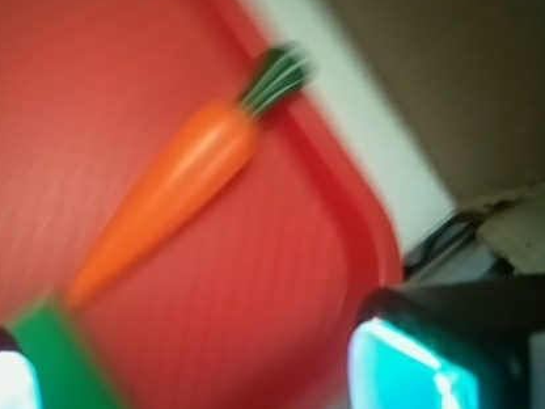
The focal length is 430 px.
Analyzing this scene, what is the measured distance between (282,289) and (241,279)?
1.9 centimetres

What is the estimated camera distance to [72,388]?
15.1 cm

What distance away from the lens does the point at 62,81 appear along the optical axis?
0.18 metres

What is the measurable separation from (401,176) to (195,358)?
128 millimetres

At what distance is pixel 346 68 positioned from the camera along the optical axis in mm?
218

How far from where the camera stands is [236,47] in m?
0.19

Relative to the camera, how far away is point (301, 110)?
18.8 cm

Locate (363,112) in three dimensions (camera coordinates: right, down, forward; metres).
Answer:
(0.044, -0.045, 0.217)

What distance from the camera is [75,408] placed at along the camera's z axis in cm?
15.0

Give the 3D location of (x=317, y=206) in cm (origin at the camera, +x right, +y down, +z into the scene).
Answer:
(2.0, 0.1, 20.1)

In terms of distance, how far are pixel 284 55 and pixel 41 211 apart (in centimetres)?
12.2

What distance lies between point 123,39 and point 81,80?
27 millimetres

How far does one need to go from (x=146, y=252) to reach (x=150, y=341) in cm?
3.7

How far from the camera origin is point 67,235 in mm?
170

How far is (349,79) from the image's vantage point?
21.7 centimetres

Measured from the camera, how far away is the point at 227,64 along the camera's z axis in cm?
19.7

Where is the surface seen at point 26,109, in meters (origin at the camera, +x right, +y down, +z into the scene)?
(-0.106, -0.042, 0.173)

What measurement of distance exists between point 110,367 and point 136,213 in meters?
0.06
